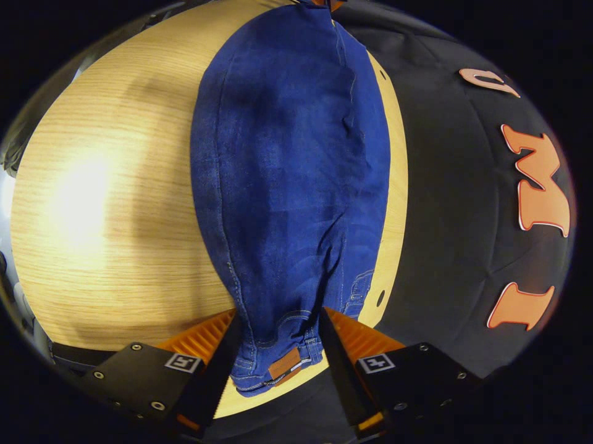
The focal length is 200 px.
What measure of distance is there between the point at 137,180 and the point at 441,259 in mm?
613

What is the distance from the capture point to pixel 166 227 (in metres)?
0.093

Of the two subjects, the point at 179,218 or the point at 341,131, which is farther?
the point at 341,131

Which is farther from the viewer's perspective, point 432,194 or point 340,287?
point 432,194

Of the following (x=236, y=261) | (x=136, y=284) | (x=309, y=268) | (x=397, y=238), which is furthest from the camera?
(x=397, y=238)

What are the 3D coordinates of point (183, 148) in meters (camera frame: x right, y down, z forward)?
(-0.064, -0.049, 0.094)

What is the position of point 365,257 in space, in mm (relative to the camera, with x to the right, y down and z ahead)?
(98, 56, 264)

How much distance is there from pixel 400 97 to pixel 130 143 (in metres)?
0.810

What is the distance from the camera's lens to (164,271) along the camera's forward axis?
0.301 feet

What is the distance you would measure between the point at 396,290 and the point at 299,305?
1.604ft

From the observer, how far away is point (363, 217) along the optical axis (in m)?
0.245

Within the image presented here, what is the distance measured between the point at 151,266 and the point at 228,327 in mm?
63

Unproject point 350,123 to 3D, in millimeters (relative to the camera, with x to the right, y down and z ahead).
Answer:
(67, -133, 204)

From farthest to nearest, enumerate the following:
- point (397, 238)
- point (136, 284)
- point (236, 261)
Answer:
1. point (397, 238)
2. point (236, 261)
3. point (136, 284)

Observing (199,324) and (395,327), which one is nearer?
(199,324)

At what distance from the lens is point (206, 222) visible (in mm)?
107

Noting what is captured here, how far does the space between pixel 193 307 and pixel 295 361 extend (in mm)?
142

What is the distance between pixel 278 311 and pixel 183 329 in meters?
0.075

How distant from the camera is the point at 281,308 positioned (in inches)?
5.73

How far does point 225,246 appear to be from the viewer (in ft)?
0.370

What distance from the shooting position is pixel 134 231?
7.8cm

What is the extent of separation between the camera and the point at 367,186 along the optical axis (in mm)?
250

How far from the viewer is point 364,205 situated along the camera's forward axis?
0.244 m
